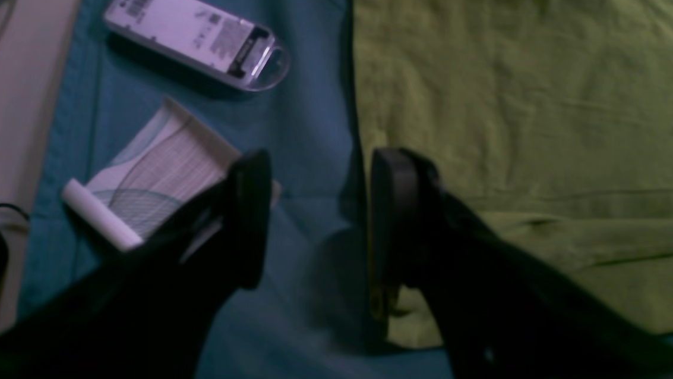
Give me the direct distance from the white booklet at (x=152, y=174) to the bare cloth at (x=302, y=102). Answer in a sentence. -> A straight line from the white booklet at (x=152, y=174) to the bare cloth at (x=302, y=102) would be 4.8 in long.
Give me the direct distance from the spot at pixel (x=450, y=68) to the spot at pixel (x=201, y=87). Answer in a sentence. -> A straight line from the spot at pixel (x=450, y=68) to the spot at pixel (x=201, y=87) would be 7.5 in long.
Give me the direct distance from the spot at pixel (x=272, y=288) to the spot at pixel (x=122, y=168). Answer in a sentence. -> A straight line from the spot at pixel (x=272, y=288) to the spot at pixel (x=122, y=168) would be 5.5 in long.
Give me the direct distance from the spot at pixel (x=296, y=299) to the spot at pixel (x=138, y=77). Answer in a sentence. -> A straight line from the spot at pixel (x=296, y=299) to the spot at pixel (x=138, y=77) would be 8.4 in long.
